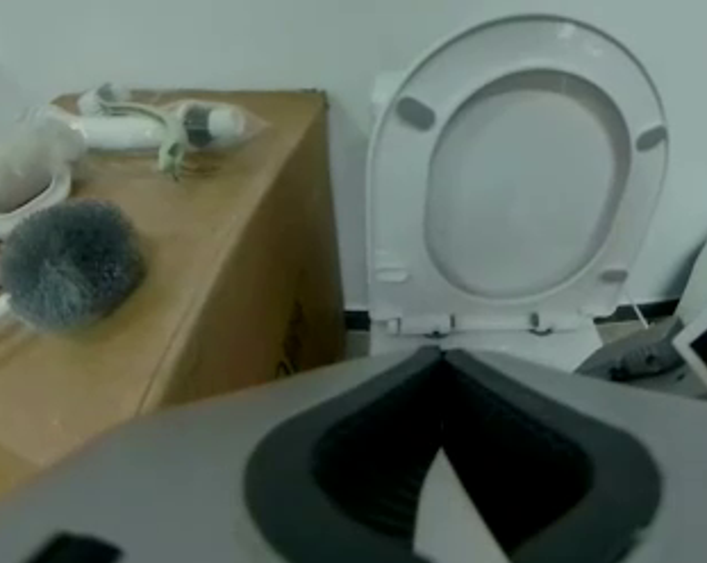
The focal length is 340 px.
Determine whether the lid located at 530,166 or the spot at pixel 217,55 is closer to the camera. lid located at 530,166
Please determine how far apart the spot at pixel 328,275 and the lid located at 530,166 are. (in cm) 43
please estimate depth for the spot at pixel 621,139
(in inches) 11
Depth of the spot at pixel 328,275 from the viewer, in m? 0.67
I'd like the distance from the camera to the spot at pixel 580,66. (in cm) 23
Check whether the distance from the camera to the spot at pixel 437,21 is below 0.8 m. Yes.
